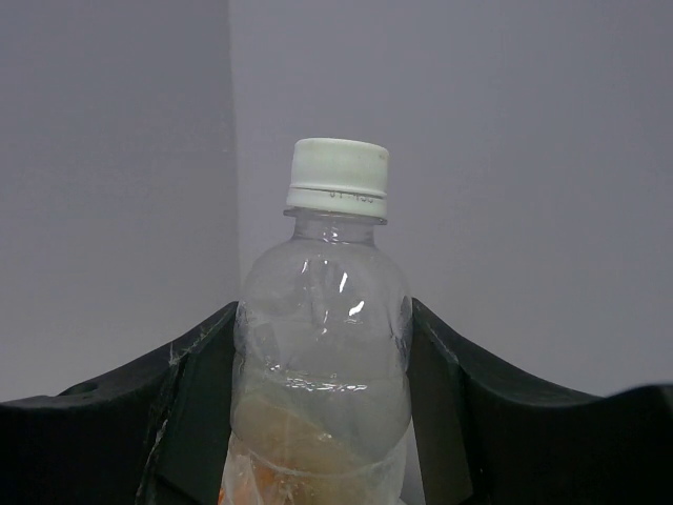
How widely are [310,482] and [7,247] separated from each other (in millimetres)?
372

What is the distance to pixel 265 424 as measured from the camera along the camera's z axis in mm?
121

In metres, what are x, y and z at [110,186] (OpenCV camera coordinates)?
(-0.217, -0.066, 0.393)

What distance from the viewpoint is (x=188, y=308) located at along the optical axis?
0.543 meters

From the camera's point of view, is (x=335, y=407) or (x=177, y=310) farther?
(x=177, y=310)

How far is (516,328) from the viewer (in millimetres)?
327

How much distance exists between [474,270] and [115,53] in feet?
1.130

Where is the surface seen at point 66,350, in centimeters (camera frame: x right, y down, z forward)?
(-29.5, 10.4, 44.7)

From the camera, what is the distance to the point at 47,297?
1.322 feet

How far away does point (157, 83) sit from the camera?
375mm

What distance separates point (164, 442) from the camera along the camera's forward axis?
0.259ft

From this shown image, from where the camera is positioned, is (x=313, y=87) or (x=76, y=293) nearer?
(x=313, y=87)

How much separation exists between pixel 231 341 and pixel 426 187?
24.4 centimetres

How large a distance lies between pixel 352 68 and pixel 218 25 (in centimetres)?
14.6

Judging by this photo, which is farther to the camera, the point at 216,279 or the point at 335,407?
the point at 216,279

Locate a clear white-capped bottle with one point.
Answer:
(321, 347)

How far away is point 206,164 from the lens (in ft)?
1.486

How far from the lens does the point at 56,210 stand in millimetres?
370
